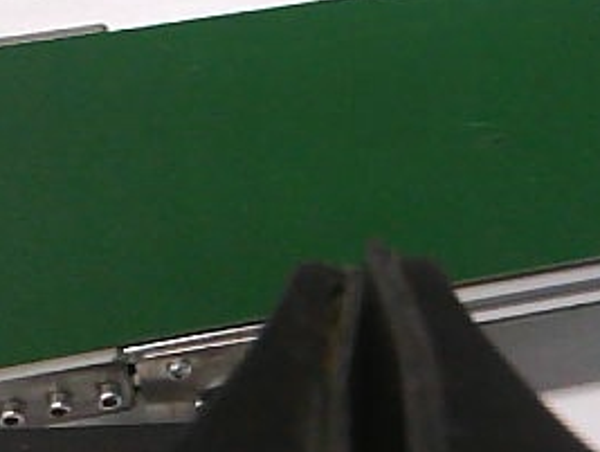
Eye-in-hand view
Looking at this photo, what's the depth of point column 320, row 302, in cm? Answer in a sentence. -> I'd estimate 10.9 centimetres.
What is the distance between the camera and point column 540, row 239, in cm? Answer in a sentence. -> It's roughly 36.1 centimetres from the lens.
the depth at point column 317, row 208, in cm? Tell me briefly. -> Close to 37.6 centimetres.
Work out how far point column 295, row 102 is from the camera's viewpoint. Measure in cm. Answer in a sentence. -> The camera is 41.0 centimetres from point column 295, row 102.
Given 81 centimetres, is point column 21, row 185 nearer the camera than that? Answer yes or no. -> Yes
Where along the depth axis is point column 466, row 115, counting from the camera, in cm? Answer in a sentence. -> That's 40.0 centimetres.
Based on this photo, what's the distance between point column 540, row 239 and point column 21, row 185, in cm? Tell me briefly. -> Approximately 17.9 centimetres.
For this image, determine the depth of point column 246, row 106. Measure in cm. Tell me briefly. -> 41.0 centimetres, roughly.
